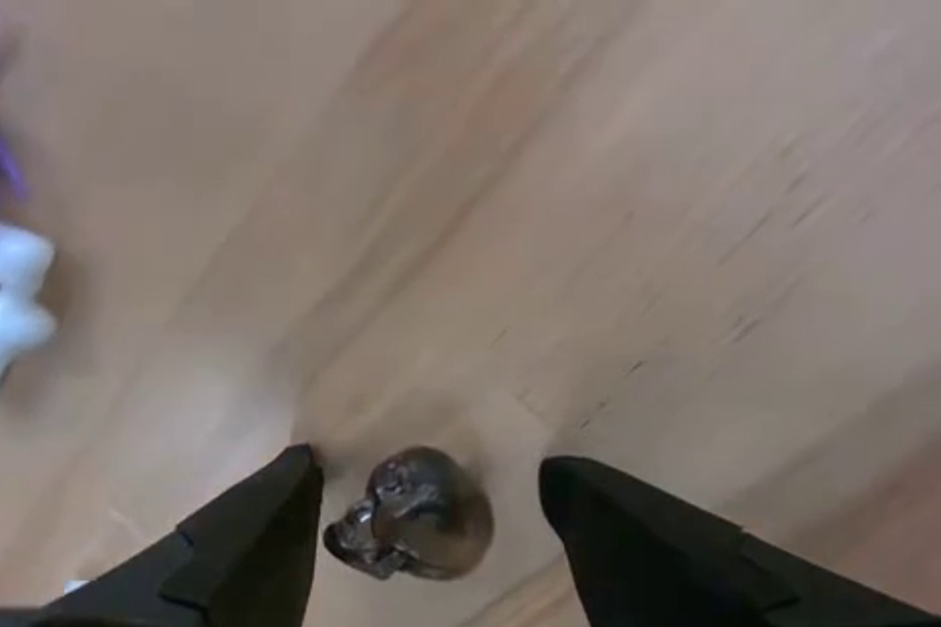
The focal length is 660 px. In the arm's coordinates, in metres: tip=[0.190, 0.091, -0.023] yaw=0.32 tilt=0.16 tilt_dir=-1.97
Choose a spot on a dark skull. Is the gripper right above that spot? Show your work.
Dark skull: pixel (412, 513)
Where the gripper would land: (451, 481)
Offset right in the picture: about -0.006 m
Offset up in the picture: about 0.001 m
Picture right, in the arm's axes = (cos(yaw), sin(yaw)) = (cos(0.32), sin(0.32)) = (0.949, 0.315)
Picture up, in the arm's axes = (-sin(yaw), cos(yaw)) = (-0.315, 0.949)
Move = offset right * picture right + offset up * picture up = -0.006 * (0.949, 0.315) + 0.001 * (-0.315, 0.949) = (-0.006, -0.001) m
Target = tip + move = (0.190, 0.091) + (-0.006, -0.001) = (0.184, 0.090) m
Distance to move = sqrt((-0.006)^2 + (-0.001)^2) = 0.006 m
Lined up (within 0.02 m)? 0.006 < 0.02, so yes
